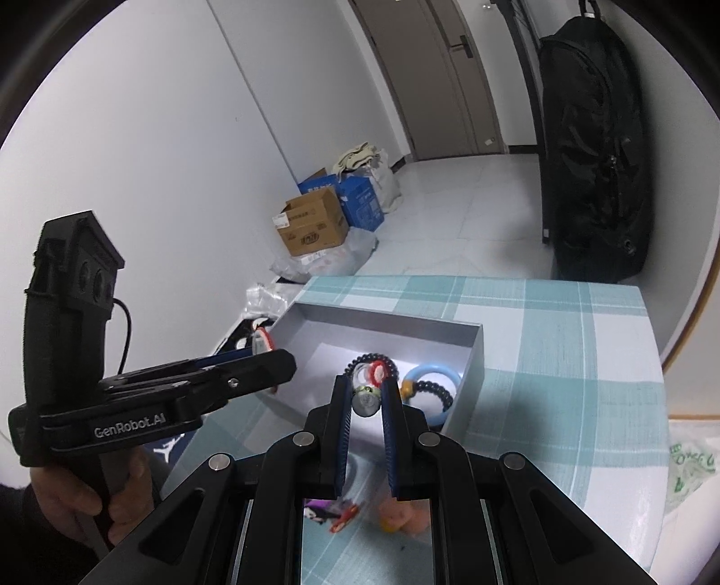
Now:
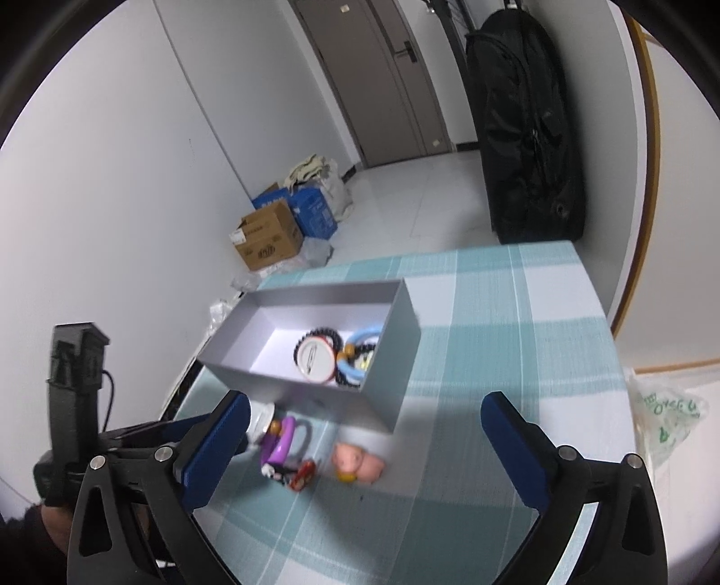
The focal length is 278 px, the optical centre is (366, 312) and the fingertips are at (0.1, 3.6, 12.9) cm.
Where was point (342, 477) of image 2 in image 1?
[386, 527]
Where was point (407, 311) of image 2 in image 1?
[480, 359]
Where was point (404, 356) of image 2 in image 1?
[470, 406]
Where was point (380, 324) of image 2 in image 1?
[450, 368]
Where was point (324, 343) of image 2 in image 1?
[379, 372]
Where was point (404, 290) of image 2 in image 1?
[481, 335]
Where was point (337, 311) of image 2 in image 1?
[398, 341]
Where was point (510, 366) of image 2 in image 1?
[569, 427]
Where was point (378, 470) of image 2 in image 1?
[425, 525]
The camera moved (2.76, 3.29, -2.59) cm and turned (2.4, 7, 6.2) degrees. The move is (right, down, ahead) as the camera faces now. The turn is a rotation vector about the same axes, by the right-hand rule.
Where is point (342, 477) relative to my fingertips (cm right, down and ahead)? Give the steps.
Match in image 1: (386, 527)
Lens distortion: too large to triangulate
Estimated depth ≈ 16.2 cm
Right of the camera ≈ -1.6 cm
Down from the camera ≈ 11.0 cm
From the fingertips = (right, down, depth) - fingertips = (-1.6, 11.0, 16.2) - (0.1, 3.6, 12.9) = (-1.7, 7.4, 3.3) cm
Between the fingers? no
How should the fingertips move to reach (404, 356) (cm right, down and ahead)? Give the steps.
Match in image 1: (470, 406)
Lens distortion: too large to triangulate
Estimated depth ≈ 20.3 cm
Right of the camera = (x - centre x) * depth / focal length = (404 - 366) * 20.3 / 278 = 2.8 cm
Down from the camera = (y - centre y) * depth / focal length = (356 - 312) * 20.3 / 278 = 3.2 cm
From the fingertips = (right, down, depth) - fingertips = (2.8, 3.2, 20.3) - (0.1, 3.6, 12.9) = (2.7, -0.4, 7.4) cm
Between the fingers? no
